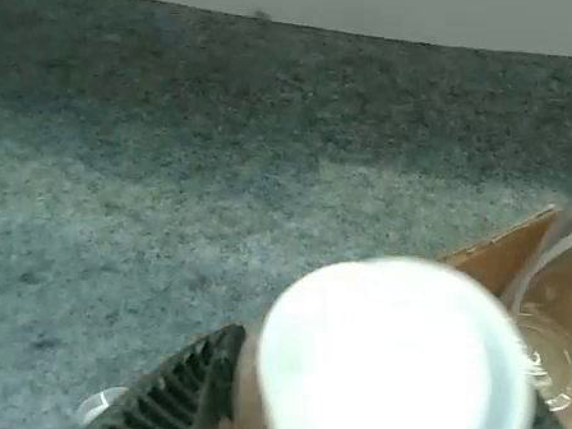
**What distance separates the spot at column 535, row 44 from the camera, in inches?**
12.6

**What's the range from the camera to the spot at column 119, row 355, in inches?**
7.4

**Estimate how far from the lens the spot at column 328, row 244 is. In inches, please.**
8.9

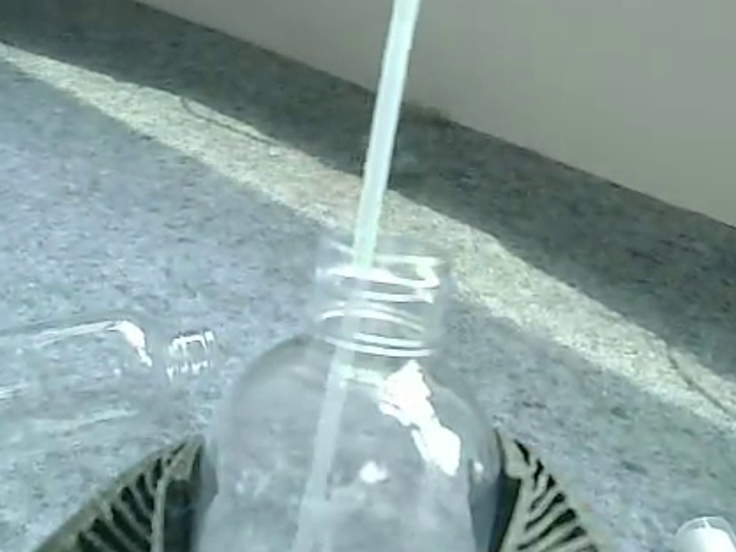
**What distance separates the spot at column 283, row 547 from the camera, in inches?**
4.6

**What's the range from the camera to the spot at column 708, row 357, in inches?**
13.5

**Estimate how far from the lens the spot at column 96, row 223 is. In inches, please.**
14.3

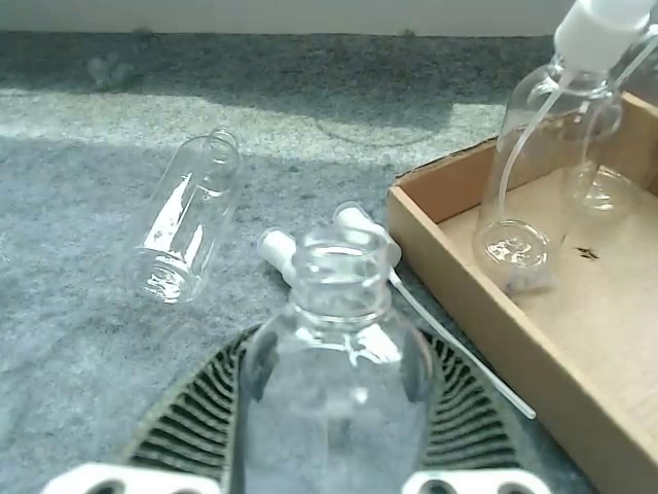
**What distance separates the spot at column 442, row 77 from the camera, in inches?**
13.9

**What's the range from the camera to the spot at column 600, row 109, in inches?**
6.5

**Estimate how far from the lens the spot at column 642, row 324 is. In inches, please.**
8.2

